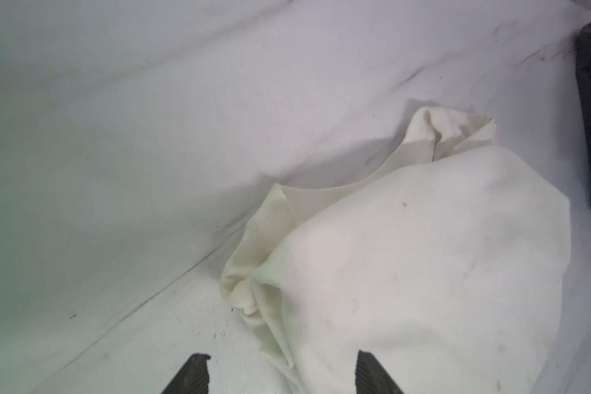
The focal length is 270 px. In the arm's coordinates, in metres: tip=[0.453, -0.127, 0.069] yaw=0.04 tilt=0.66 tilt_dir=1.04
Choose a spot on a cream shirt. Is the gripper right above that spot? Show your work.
Cream shirt: pixel (416, 282)
Where the gripper would land: (230, 321)
Gap right in the image ~ 0.123 m
Gap up in the image ~ 0.014 m
Image right, in the arm's axes = (cos(yaw), sin(yaw)) = (cos(0.04), sin(0.04)) = (0.999, 0.040)
Image up, in the arm's axes = (-sin(yaw), cos(yaw)) = (-0.040, 0.999)
Move = gap right * image right + gap up * image up = 0.123 * (0.999, 0.040) + 0.014 * (-0.040, 0.999) = (0.122, 0.019) m
Target = tip + move = (0.453, -0.127) + (0.122, 0.019) = (0.575, -0.108) m
Distance to move = sqrt(0.122**2 + 0.019**2) = 0.123 m
Lined up (within 0.02 m)? 0.123 >= 0.02, so no
